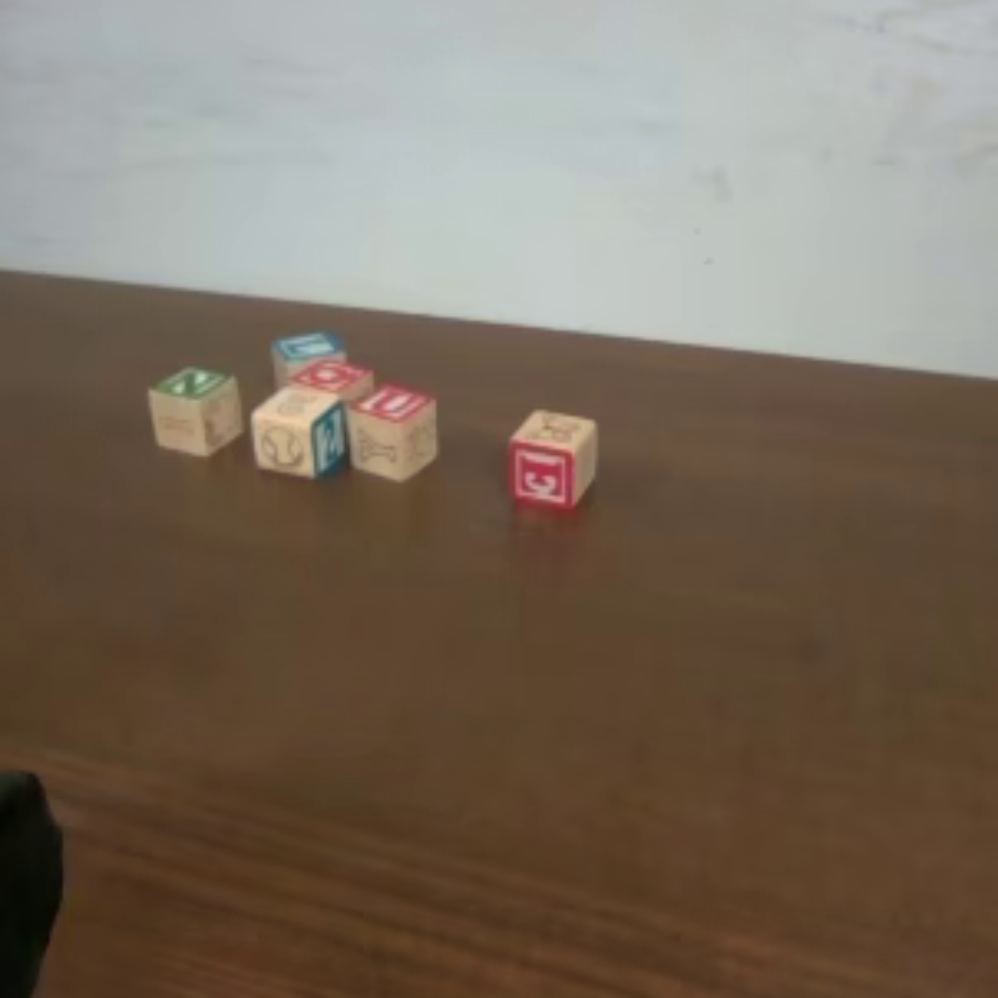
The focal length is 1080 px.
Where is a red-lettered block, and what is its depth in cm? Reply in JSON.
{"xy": [556, 437], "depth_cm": 47.2}
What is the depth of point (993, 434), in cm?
54.5
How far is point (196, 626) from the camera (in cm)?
39.8
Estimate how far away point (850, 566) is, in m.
0.438
